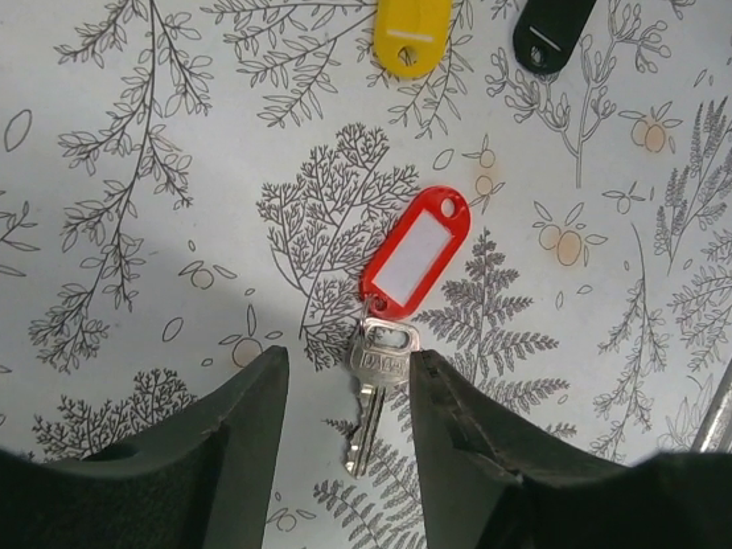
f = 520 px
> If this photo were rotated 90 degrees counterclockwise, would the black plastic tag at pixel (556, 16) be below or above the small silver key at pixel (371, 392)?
above
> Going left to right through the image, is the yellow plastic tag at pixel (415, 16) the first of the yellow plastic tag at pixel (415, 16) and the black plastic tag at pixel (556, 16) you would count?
yes
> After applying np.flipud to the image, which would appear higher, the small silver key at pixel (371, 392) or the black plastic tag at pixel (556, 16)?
the small silver key
